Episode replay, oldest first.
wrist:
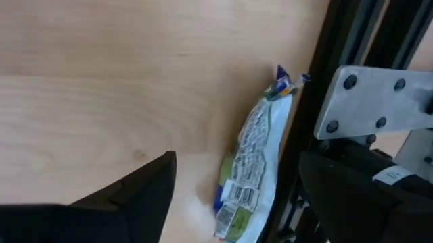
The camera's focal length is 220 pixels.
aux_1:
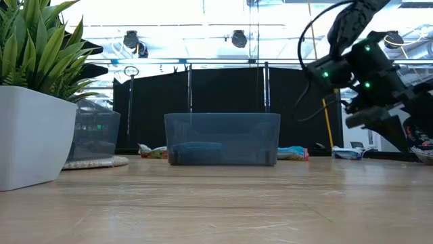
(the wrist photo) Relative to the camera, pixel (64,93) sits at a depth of 10.0 centimeters.
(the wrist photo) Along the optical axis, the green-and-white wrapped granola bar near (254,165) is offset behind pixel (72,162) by 3.1 centimeters.
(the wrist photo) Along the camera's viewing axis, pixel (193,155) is 14.6 centimeters out.
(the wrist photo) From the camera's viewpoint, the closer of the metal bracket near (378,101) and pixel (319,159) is pixel (319,159).
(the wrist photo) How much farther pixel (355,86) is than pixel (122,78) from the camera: 3.4 centimeters.
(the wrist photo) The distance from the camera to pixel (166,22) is 10.4 centimeters.
